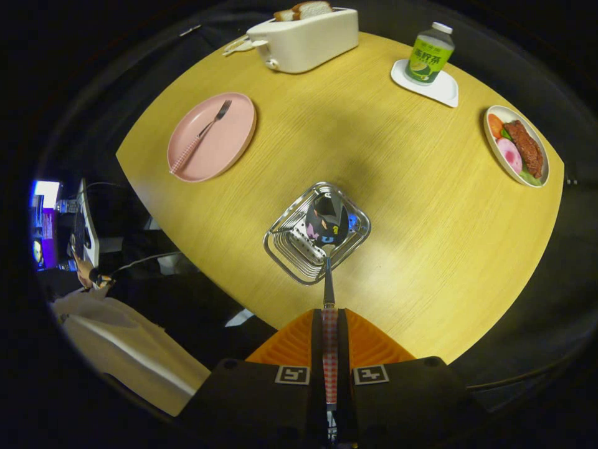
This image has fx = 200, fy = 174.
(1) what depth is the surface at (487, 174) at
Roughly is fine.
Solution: about 22 centimeters
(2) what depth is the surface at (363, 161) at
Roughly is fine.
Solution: about 28 centimeters
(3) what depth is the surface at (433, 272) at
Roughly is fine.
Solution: about 25 centimeters
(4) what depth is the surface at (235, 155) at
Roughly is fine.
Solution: about 30 centimeters
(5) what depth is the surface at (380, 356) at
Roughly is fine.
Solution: about 7 centimeters
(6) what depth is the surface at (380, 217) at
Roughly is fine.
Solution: about 27 centimeters
